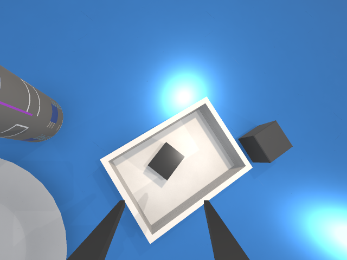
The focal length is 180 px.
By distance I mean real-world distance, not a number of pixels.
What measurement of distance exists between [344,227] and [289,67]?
0.28 m

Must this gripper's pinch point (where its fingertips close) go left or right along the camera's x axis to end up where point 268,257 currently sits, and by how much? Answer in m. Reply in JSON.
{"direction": "right", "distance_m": 0.150}

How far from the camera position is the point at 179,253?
0.25 metres

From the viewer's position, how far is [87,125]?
262 mm

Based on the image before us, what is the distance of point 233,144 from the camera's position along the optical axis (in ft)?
0.83

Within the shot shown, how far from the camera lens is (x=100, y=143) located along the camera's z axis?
260mm

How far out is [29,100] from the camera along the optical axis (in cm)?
17.9

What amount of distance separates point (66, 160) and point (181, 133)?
0.17m

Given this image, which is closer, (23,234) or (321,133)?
(23,234)

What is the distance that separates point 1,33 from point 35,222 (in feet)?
0.89

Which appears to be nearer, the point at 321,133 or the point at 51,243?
the point at 51,243

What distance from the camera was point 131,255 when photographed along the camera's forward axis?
0.800 feet

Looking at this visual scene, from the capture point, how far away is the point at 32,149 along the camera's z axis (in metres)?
0.25

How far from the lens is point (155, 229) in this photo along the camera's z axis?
22.7 cm

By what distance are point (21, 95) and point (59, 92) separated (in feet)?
0.33

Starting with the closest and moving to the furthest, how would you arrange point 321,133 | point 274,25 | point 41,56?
point 41,56 → point 321,133 → point 274,25

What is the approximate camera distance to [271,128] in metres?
0.26

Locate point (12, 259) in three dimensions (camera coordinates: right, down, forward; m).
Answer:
(-0.196, 0.157, 0.220)

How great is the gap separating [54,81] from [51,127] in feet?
0.26

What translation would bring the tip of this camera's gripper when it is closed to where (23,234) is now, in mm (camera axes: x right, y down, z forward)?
(-180, 74, 87)

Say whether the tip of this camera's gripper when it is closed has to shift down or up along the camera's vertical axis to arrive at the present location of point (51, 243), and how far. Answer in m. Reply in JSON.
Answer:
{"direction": "down", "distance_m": 0.082}

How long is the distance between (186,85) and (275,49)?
0.19 meters

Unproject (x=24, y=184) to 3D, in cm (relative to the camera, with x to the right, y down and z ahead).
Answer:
(-18.4, 6.7, 22.4)

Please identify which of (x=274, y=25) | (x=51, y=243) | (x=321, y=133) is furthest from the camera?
(x=274, y=25)

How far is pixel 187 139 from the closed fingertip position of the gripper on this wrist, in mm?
148

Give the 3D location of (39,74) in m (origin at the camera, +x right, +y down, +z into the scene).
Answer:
(-0.195, -0.081, 0.263)

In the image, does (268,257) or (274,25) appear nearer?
(268,257)
